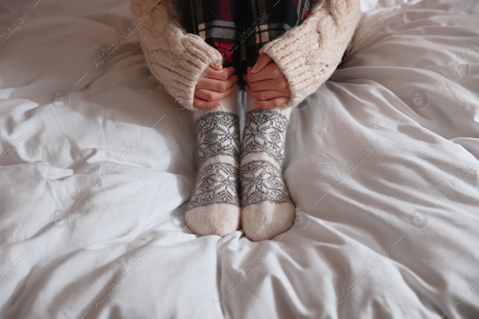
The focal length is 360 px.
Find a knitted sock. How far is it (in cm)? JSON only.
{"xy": [216, 171], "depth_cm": 64.0}
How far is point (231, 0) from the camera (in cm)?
67.7
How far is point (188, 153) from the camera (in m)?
0.731
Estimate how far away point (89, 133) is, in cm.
65.8
